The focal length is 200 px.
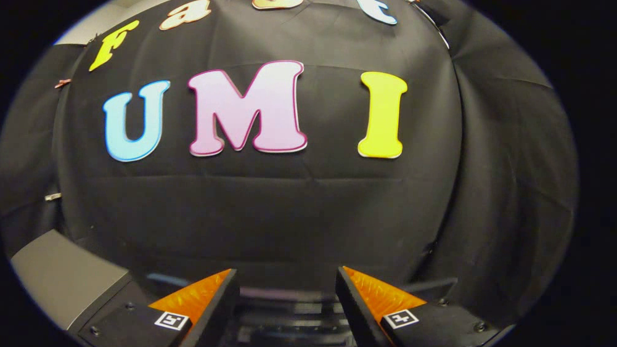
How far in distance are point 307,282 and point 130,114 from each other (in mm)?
960

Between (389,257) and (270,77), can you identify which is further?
(389,257)

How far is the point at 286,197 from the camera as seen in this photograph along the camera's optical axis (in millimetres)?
558

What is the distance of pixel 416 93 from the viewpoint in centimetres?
52.3

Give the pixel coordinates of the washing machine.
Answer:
[291,330]

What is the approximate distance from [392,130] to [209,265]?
0.800 metres

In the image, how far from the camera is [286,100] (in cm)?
51.4

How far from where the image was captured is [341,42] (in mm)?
486

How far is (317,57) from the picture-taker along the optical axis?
0.494m

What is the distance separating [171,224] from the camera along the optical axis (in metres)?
0.542

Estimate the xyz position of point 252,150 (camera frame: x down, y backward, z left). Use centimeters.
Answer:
(-7.6, -53.1, 15.3)

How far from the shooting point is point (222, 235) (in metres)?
0.560

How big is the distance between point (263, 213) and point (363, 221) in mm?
305

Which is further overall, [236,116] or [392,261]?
[392,261]

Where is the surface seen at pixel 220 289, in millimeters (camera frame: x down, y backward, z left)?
(80, -92, 52)

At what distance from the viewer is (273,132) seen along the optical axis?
52.8cm

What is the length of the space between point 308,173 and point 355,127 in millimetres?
202
